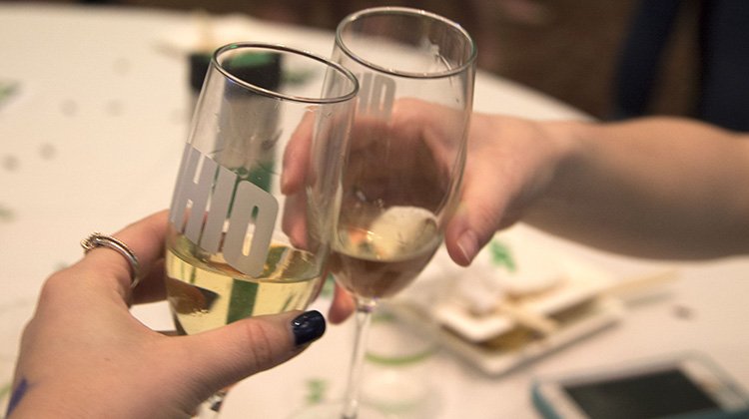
**Question:** Distance of the wine glass at (247, 193) from the lens in cm? A rough figure will do. Leave out the unit.
**Answer:** 43

**Question:** Is it the spot at pixel (520, 129) or the glass rim at (276, 92) that's closer to the camera?
**Answer:** glass rim at (276, 92)

**Question:** Tell me the distance between the camera and the silver ring. [cm] A rough figure will do. Leave out the unit.
**Answer:** 47

**Question:** What's the length of the vector from the silver ring at (115, 246) to the wine glass at (247, 193) in cm? A rough figure will do. Leave out the unit.
**Answer:** 7

**Question:** Please report the distance between the lens and the spot at pixel (59, 357). [cm] A rough figure will do. Leave out the unit.
**Answer:** 41

